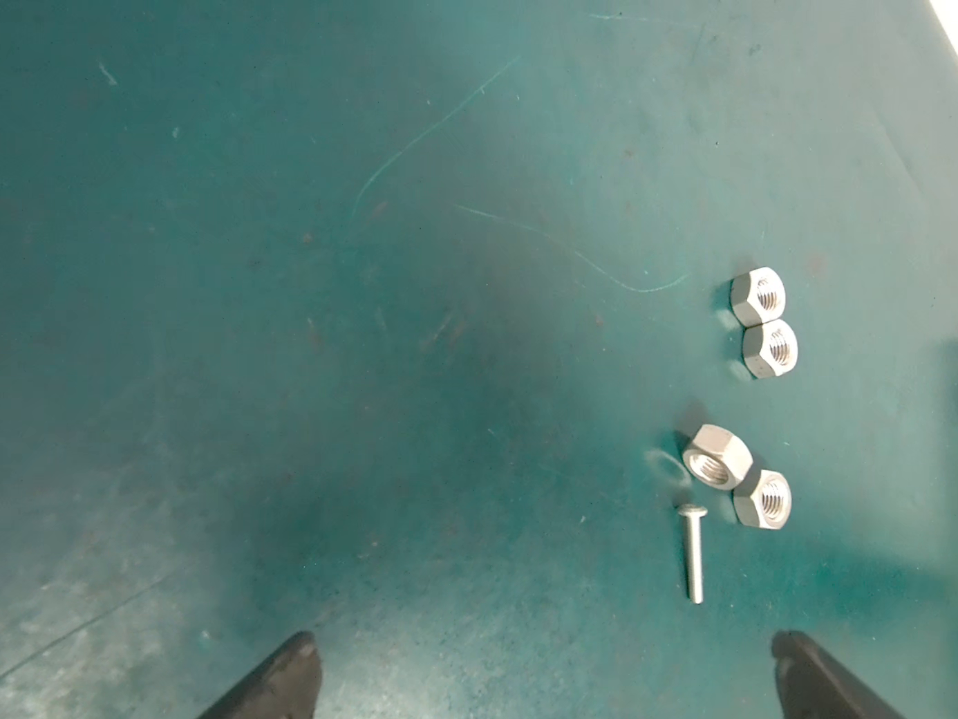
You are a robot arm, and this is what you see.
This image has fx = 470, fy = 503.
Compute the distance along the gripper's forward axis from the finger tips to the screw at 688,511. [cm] 8.9 cm
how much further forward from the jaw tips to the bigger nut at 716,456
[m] 0.088 m
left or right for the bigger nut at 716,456 right
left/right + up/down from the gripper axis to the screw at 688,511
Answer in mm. 60 mm right, 34 mm down
